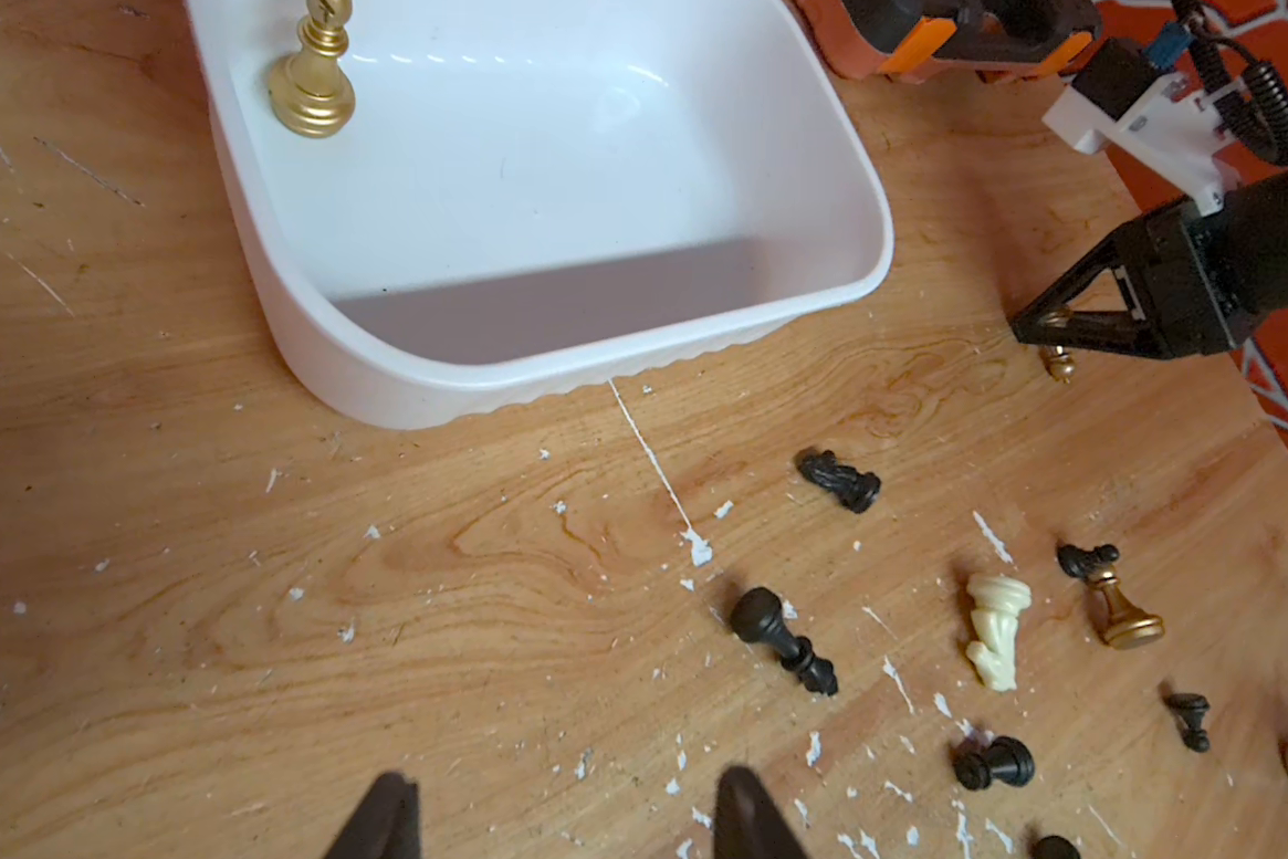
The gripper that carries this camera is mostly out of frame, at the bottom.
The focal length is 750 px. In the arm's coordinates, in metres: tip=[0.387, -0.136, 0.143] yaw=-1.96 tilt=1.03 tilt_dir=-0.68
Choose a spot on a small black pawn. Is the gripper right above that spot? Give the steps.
Small black pawn: pixel (761, 615)
Where the gripper would land: (355, 809)
Offset right in the image ≈ 0.130 m
Offset up in the image ≈ 0.055 m
Image right, in the arm's axes = (cos(yaw), sin(yaw)) = (cos(-1.96), sin(-1.96)) = (-0.379, -0.925)
Image up, in the arm's axes = (-sin(yaw), cos(yaw)) = (0.925, -0.379)
Move = offset right * image right + offset up * image up = 0.130 * (-0.379, -0.925) + 0.055 * (0.925, -0.379) = (0.002, -0.141) m
New position = tip + move = (0.387, -0.136) + (0.002, -0.141) = (0.389, -0.277) m
Length of the move = sqrt(0.002^2 + (-0.141)^2) = 0.141 m
Lined up (within 0.02 m)? 0.141 >= 0.02, so no
